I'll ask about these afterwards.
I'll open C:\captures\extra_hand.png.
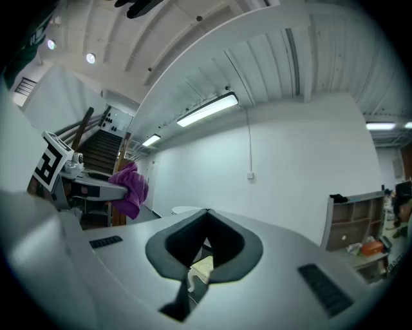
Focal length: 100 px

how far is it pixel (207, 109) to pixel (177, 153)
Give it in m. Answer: Around 1.56 m.
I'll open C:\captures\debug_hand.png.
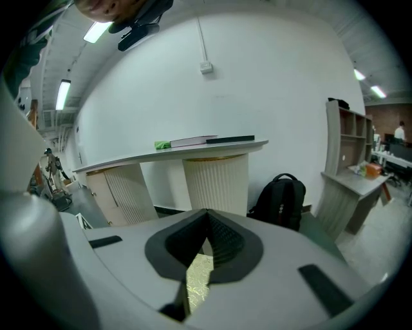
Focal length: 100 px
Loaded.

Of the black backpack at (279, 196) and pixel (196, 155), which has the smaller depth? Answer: Pixel (196, 155) is closest.
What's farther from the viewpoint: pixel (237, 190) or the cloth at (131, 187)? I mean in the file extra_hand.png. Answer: The more distant is pixel (237, 190).
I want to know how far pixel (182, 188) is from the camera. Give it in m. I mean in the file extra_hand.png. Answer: Maybe 2.08 m.
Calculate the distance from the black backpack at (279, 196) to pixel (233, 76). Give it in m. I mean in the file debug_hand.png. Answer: Close to 0.84 m.
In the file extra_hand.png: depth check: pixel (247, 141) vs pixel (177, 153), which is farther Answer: Pixel (177, 153) is deeper.
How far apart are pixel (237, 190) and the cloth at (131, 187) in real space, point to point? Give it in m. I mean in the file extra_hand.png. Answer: I'd say 1.34 m.
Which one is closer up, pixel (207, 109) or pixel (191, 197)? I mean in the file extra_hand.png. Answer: Pixel (207, 109), by the look of it.
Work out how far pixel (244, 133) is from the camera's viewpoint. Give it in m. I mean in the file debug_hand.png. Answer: It's 0.64 m away.
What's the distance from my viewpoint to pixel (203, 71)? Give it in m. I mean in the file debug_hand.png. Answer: 0.55 m from the camera.
